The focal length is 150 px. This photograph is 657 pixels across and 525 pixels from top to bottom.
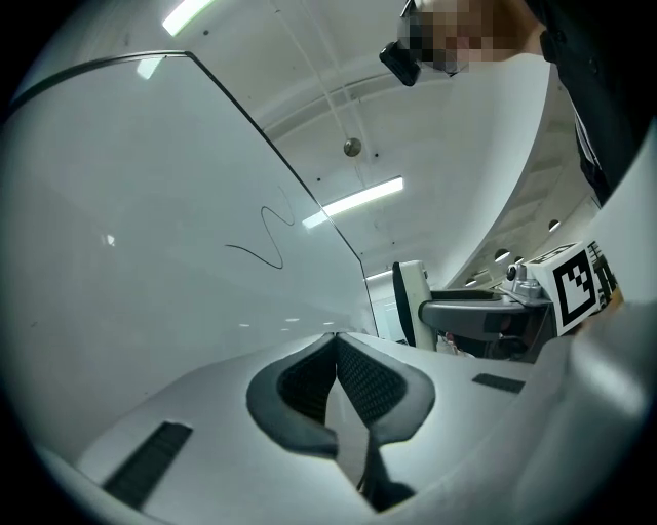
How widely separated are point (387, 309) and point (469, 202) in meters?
4.18

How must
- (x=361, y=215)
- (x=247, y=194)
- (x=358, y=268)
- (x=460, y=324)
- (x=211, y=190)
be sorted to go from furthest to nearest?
(x=361, y=215)
(x=358, y=268)
(x=247, y=194)
(x=211, y=190)
(x=460, y=324)

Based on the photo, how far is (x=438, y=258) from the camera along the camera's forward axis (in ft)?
15.95

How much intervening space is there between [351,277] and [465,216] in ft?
11.69

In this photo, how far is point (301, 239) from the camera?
1.266 ft

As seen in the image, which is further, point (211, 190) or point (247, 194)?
point (247, 194)

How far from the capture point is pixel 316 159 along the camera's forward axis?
2.23m

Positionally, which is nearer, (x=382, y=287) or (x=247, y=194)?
(x=247, y=194)

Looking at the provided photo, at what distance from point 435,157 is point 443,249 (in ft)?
9.96

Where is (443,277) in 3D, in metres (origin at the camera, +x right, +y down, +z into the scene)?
(4.046, 0.614, 4.761)

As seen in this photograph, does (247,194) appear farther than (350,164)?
No

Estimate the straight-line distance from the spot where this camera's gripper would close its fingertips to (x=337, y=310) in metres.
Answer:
0.34

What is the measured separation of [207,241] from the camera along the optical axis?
0.16 meters

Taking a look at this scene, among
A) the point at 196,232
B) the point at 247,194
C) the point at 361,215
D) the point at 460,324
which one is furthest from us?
the point at 361,215

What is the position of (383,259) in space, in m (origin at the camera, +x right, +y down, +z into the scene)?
(1.986, -0.007, 5.566)

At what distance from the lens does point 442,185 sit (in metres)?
2.81

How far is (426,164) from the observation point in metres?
2.43

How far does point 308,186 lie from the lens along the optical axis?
270.2 cm

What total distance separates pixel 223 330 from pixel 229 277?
0.211ft

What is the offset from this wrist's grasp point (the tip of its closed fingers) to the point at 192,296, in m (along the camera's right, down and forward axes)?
(-0.145, -0.017, 0.012)

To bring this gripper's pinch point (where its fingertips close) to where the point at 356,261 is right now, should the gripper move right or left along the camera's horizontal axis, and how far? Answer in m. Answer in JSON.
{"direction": "right", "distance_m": 0.165}

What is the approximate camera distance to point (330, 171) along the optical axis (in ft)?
8.16

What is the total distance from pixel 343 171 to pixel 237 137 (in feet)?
8.71

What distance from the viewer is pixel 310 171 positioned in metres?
2.44

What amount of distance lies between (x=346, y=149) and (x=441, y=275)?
546.8 centimetres

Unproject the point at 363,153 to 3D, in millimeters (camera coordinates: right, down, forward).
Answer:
(565, -1778, 2243)

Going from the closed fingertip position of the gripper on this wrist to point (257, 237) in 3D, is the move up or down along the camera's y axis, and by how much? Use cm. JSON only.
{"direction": "up", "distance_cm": 9.1}
